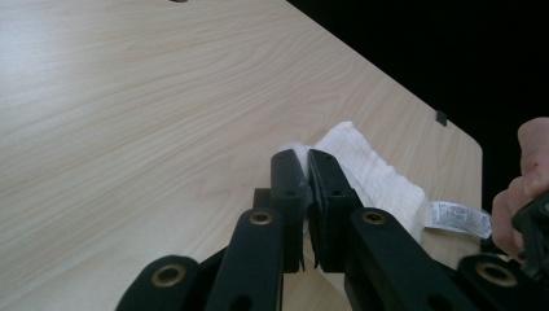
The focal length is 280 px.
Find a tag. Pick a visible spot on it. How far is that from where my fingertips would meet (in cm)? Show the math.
Where the fingertips would meet: at (298, 174), depth ~ 11.4 cm
Tag: at (456, 218), depth ~ 29.9 cm
Forward = object depth - fingertip depth = 29.9 - 11.4 = 18.5 cm
Right of the fingertips ~ 18.5 cm
Down from the fingertips ~ 6.0 cm
Total distance = sqrt(forward**2 + right**2 + down**2) = sqrt(18.5**2 + 18.5**2 + 6.0**2) = 26.8 cm
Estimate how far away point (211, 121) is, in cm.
27.1
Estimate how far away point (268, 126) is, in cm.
29.8
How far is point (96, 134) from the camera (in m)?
0.213
